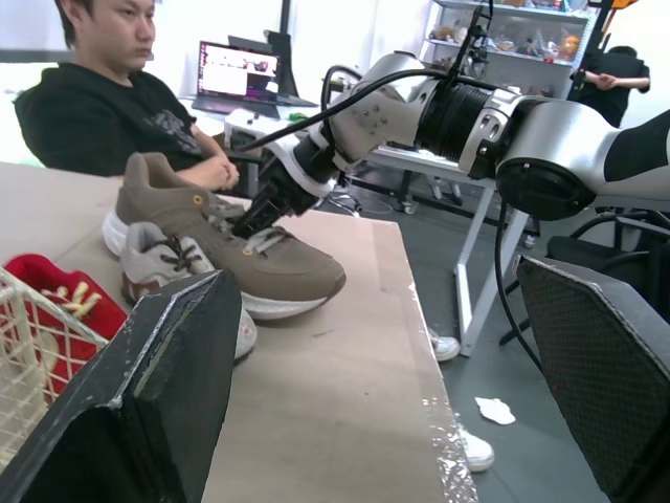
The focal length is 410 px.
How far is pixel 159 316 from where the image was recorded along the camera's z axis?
0.223 ft

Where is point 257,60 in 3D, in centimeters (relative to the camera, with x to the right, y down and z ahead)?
(-29.0, -69.0, 147.6)

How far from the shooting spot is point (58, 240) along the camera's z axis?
0.44 metres

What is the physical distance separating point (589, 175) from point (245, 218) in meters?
0.28

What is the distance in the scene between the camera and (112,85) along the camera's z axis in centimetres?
88.3

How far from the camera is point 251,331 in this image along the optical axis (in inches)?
13.44

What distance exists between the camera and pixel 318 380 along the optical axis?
0.32 meters

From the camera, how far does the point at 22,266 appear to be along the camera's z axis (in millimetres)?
299

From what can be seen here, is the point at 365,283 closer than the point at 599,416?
No

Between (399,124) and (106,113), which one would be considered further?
(106,113)

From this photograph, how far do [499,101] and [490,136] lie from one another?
2.7 cm

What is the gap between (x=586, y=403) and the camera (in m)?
0.07

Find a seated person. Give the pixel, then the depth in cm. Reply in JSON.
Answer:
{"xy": [106, 105], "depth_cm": 86.6}

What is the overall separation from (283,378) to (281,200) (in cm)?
15.9

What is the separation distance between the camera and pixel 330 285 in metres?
0.38

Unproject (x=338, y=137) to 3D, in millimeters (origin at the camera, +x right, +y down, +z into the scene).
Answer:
(1, -98, 356)

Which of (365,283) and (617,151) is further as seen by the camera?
(365,283)

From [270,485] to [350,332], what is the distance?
16.4 centimetres
